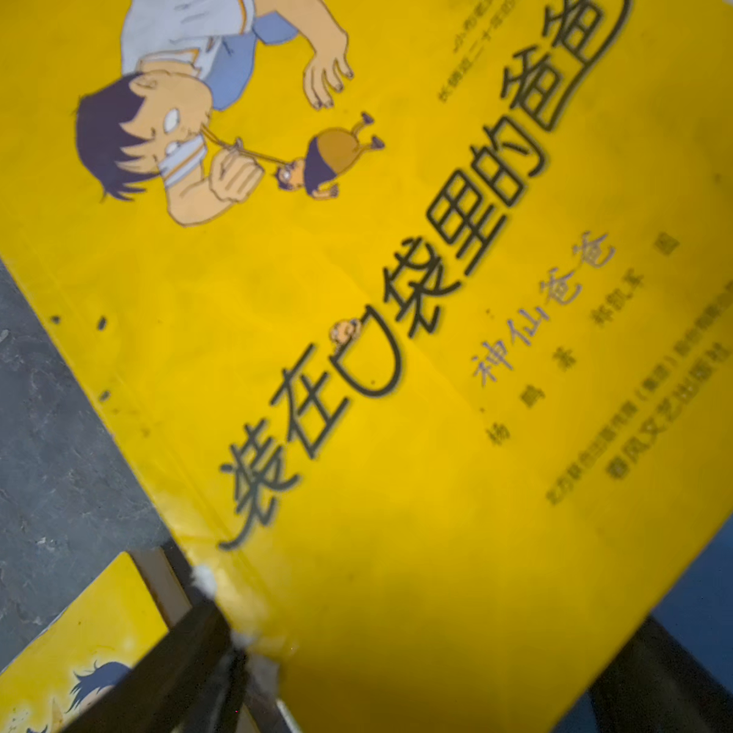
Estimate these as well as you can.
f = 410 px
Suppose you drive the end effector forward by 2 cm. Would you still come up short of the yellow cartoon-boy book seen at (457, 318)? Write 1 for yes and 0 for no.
0
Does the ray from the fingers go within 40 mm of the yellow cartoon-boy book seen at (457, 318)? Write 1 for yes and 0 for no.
0
